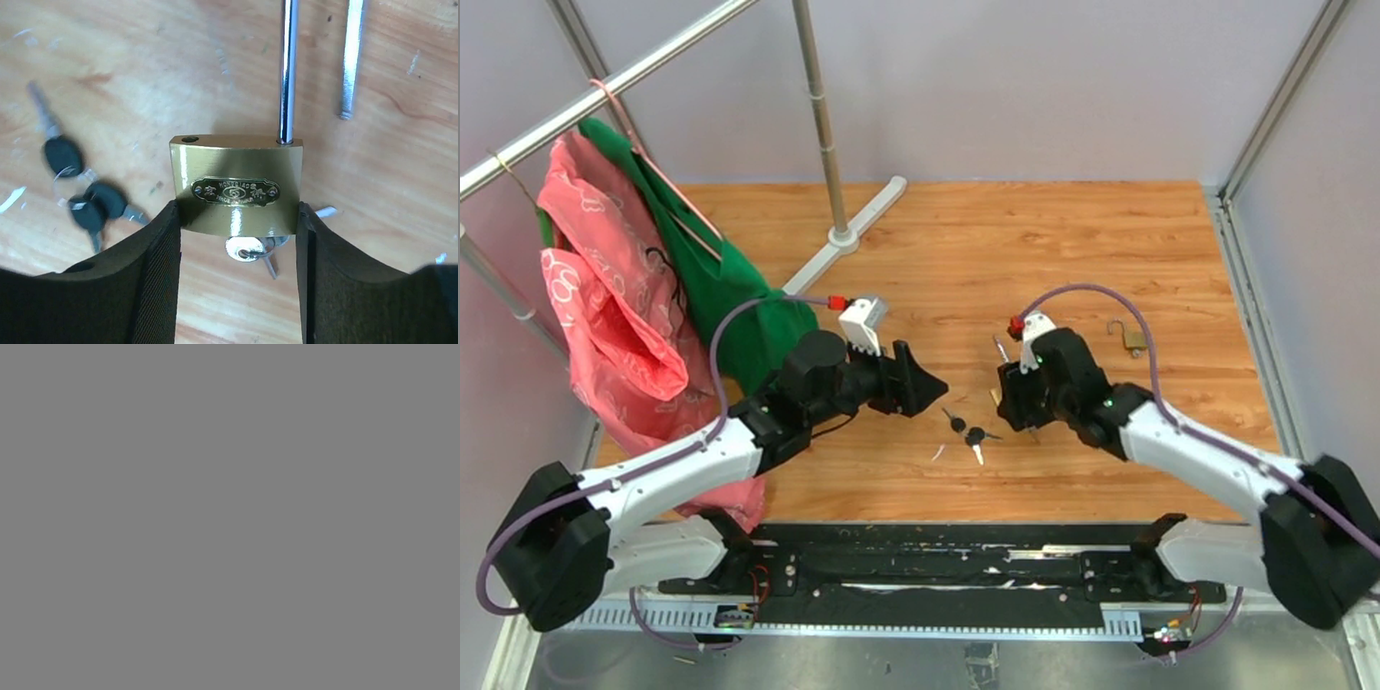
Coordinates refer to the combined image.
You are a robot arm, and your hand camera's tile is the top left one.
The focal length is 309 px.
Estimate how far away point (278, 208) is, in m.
0.134
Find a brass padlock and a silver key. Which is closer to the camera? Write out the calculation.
Brass padlock: at (237, 185), depth ≈ 13.2 cm
Silver key: at (245, 248), depth ≈ 16.7 cm
Comparison: 13.2 < 16.7
Answer: brass padlock
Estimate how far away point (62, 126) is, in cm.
17.1
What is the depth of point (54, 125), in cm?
17.0
